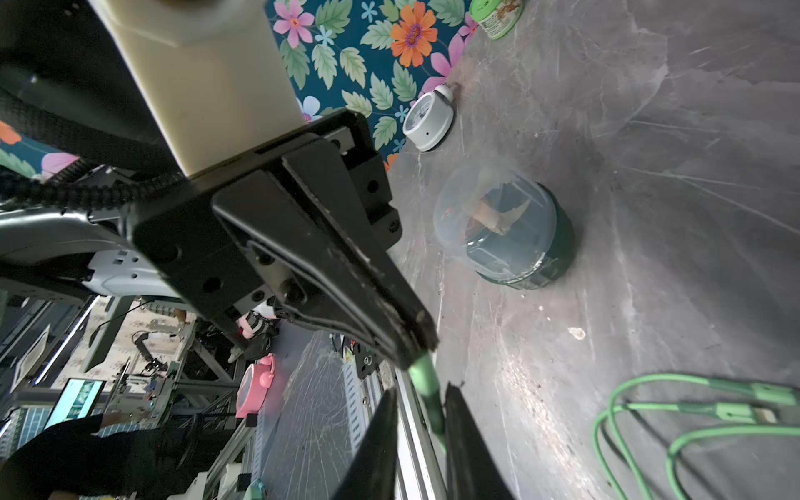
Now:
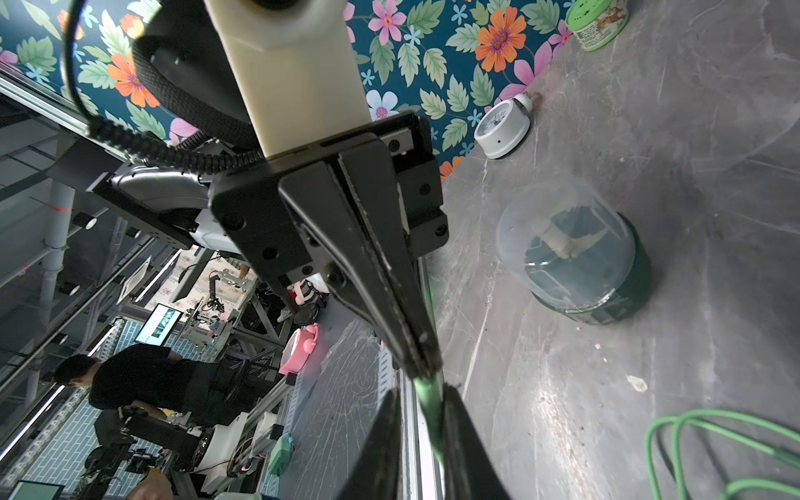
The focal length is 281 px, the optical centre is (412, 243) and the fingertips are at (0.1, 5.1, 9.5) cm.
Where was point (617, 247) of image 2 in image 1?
[540, 214]
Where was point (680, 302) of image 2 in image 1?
[600, 253]
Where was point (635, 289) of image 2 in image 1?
[561, 249]
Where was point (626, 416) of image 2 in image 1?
[572, 364]
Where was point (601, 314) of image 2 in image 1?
[538, 278]
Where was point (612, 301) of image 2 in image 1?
[544, 263]
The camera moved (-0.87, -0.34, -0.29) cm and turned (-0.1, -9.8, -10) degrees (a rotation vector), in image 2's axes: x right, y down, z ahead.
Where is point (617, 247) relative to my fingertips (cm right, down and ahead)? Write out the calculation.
In image 1: (540, 214)
Lens distortion: small
Without the rotation = (540, 214) rotated by (0.1, 9.8, 10) degrees = (607, 240)
Parallax in x = 607 - 617 = -10 px
Pixels from centre = 607 - 412 = 195 px
Depth = (focal length · move right - pixels from centre · move ahead) / parallax = (281 · (-0.87) - 195 · (-0.29)) / (-10) = (-244.47 - (-56.55)) / (-10) = -187.92 / (-10) = 18.8 cm
Right of the camera = (x - centre x) · depth / focal length = (617 - 412) · 18.8 / 281 = 13.7 cm
Down from the camera = (y - centre y) · depth / focal length = (247 - 243) · 18.8 / 281 = 0.3 cm
From the fingertips = (right, down, depth) - fingertips = (13.7, 0.3, 18.8) - (0.1, 5.1, 9.5) = (13.6, -4.8, 9.3) cm
Between the fingers? no
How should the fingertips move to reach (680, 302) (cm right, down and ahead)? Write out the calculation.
In image 1: (600, 253)
Lens distortion: small
Without the rotation = (600, 253) rotated by (0.1, 9.8, 10) degrees = (674, 296)
Parallax in x = 674 - 680 = -6 px, too small to triangulate
Estimated depth ≈ 21.2 cm
Right of the camera ≈ 20.2 cm
Down from the camera ≈ 4.2 cm
From the fingertips = (right, down, depth) - fingertips = (20.2, 4.2, 21.2) - (0.1, 5.1, 9.5) = (20.1, -0.9, 11.7) cm
Between the fingers? no
